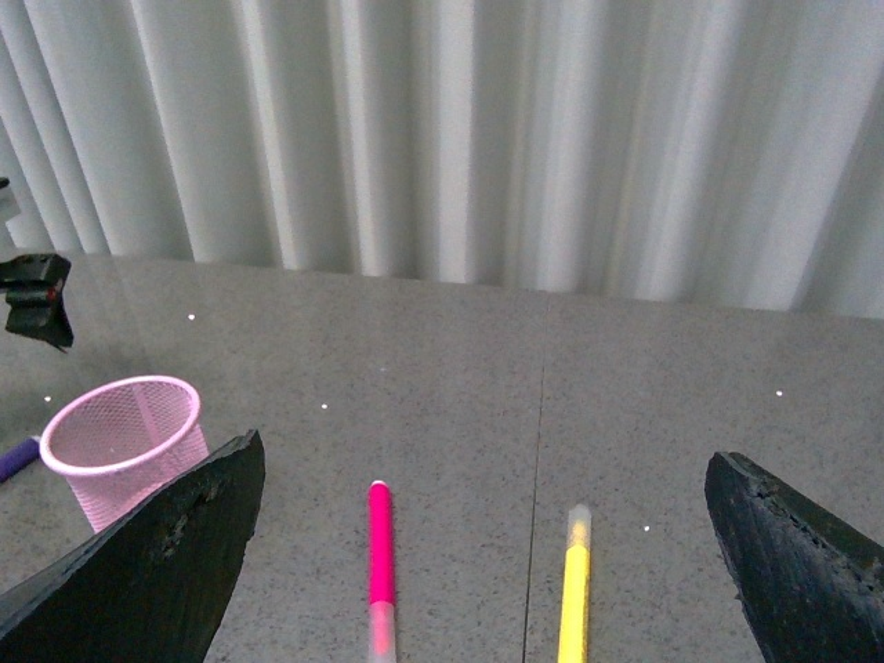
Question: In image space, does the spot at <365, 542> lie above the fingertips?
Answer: No.

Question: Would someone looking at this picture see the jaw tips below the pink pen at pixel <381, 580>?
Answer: No.

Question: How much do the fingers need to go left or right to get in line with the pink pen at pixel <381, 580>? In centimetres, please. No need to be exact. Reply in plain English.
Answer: Roughly 4 cm to the left for the pink pen at pixel <381, 580>.

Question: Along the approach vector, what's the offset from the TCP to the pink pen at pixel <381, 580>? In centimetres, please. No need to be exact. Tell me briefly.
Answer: The pink pen at pixel <381, 580>: 14 cm.

